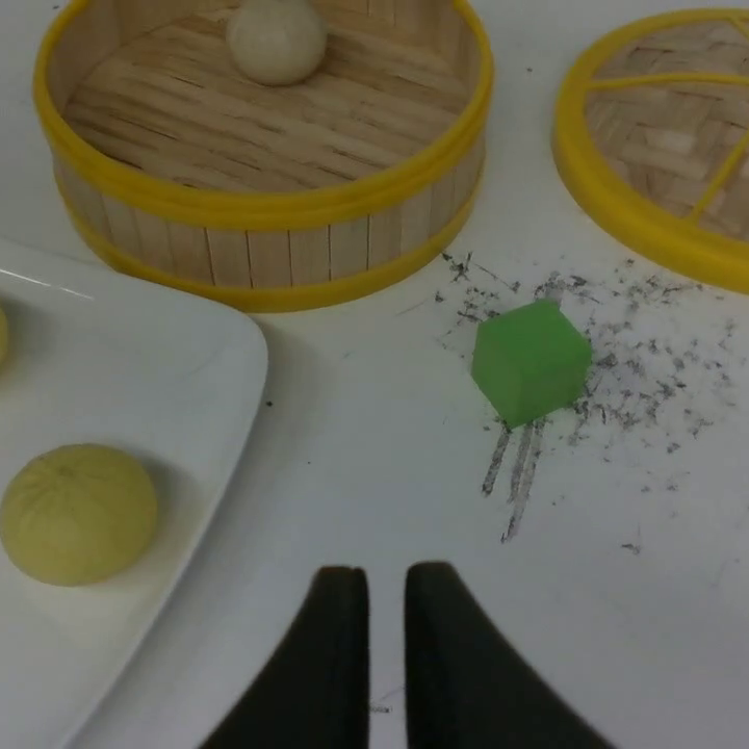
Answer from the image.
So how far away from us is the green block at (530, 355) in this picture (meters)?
Close to 0.38 meters.
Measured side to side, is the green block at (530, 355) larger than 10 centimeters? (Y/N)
N
